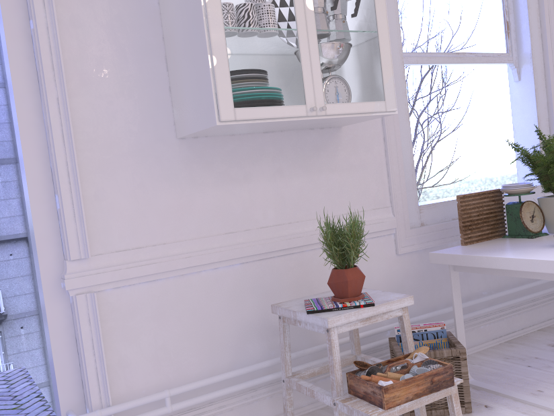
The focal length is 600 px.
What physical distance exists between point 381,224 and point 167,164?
1096 millimetres

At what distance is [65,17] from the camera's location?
86.0 inches

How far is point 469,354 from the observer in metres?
3.09

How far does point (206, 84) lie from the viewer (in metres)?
2.08

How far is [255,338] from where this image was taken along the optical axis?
2547 mm

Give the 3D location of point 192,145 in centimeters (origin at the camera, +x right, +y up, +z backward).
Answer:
(-34, 25, -242)

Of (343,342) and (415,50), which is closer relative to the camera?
(343,342)

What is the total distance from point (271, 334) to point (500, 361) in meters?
1.21

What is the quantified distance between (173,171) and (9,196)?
11.0 ft

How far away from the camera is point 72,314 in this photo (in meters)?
2.23

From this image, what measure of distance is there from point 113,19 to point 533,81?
2.51m

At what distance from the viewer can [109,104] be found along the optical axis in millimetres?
2256

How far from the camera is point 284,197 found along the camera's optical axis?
2.63 m

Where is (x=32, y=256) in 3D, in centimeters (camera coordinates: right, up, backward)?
(-214, -43, -523)

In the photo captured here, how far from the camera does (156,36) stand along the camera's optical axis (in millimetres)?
2355

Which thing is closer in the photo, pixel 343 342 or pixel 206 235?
pixel 206 235

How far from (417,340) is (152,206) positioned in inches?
50.0

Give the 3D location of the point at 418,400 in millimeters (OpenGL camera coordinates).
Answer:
(476, -648, -1989)

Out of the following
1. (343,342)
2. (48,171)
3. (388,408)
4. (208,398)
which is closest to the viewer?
(388,408)

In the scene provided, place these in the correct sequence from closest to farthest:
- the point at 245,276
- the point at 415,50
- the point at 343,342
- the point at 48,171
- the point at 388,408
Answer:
the point at 388,408 < the point at 48,171 < the point at 245,276 < the point at 343,342 < the point at 415,50

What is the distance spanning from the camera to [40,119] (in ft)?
7.14

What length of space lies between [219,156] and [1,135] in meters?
3.41

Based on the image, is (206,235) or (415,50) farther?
(415,50)
